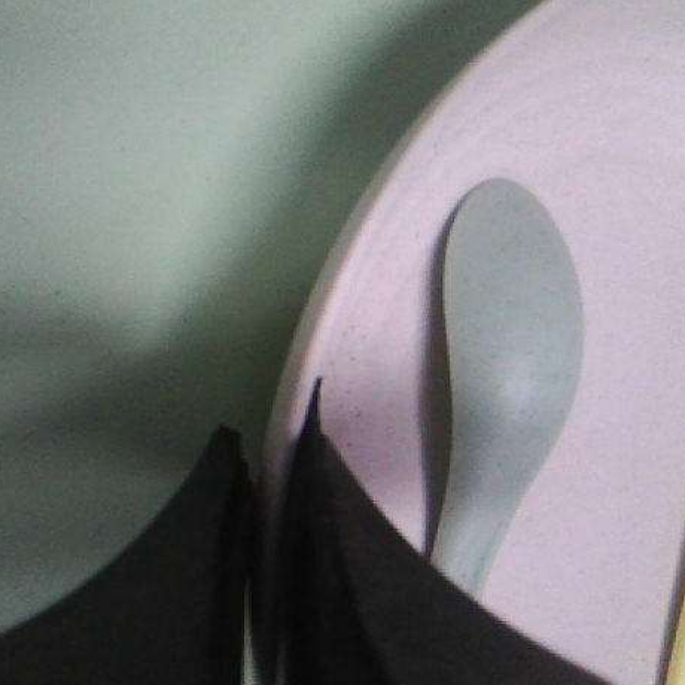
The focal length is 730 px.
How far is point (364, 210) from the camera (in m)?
0.126
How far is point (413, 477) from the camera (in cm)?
15.9
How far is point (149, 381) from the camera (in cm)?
12.9
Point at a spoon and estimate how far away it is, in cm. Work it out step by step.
Position in the image: (510, 279)
Edges: (505, 528), (517, 185)
Size in the image = sqrt((517 - 505)^2 + (528 - 185)^2) = 343 px
Physical size ≈ 8.0 cm
Distance from the camera = focal length * physical size / size in the image = 730 * 8.0 / 343 = 17.0 cm
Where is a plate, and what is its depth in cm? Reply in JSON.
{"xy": [609, 103], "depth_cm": 16.9}
